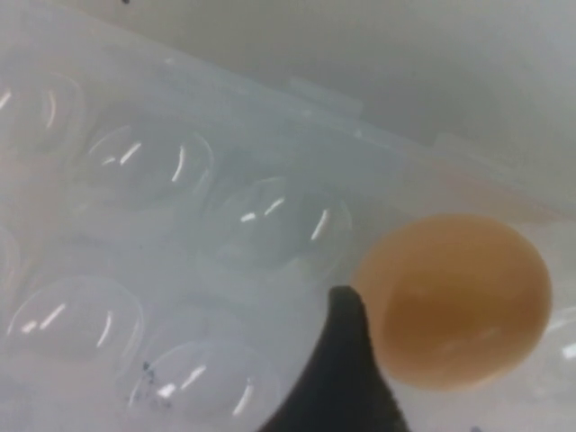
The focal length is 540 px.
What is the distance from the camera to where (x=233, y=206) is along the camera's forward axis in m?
0.18

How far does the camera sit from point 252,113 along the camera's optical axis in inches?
7.26

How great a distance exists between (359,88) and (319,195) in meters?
0.04

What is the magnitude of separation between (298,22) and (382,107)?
0.04 metres

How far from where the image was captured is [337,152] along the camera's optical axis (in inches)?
6.92

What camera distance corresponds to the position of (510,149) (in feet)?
0.54

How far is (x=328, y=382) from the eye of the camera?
0.250ft

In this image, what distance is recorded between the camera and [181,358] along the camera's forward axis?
0.19m

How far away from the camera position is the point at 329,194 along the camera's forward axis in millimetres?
175

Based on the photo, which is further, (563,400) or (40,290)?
(40,290)

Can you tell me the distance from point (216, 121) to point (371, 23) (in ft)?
0.20

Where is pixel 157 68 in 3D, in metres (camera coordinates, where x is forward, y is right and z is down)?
(0.192, -0.043, -0.054)

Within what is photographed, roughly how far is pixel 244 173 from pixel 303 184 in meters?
0.02

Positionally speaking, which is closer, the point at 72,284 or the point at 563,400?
the point at 563,400

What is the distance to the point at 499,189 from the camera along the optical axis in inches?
6.47

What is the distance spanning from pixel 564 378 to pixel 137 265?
14.0 cm

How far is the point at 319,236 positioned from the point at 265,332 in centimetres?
3.7

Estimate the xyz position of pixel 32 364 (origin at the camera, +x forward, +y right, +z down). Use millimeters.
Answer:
(198, -89, 52)

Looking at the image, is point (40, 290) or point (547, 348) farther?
point (40, 290)

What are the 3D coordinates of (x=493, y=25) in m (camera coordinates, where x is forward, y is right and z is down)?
(0.170, 0.066, -0.061)

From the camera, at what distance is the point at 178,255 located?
188mm
